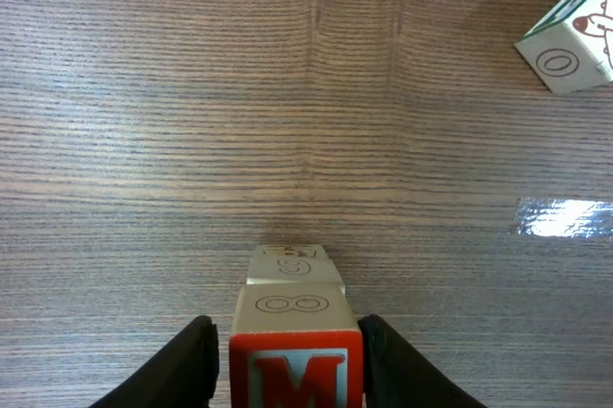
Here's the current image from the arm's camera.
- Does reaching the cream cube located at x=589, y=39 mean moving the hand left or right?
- Right!
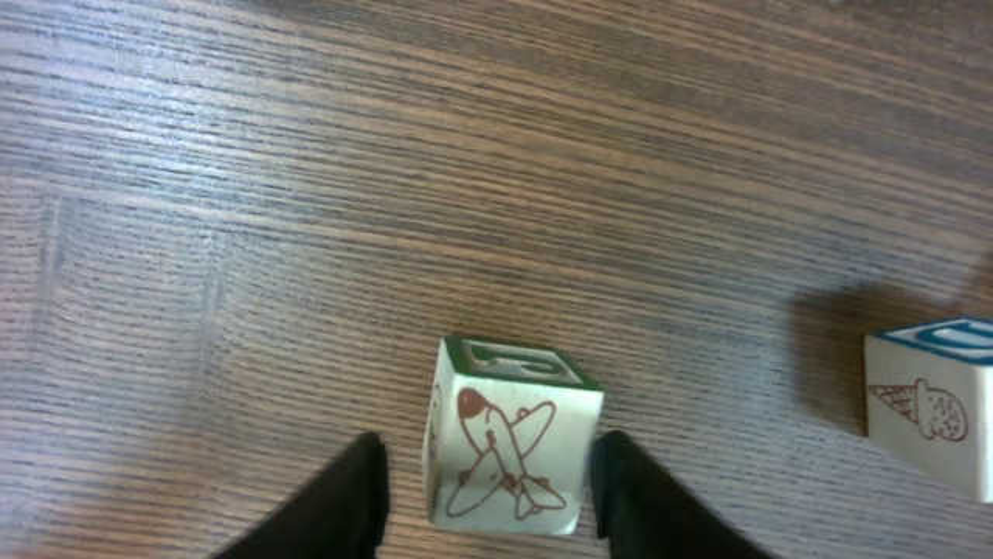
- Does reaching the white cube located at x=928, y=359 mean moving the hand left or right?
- Right!
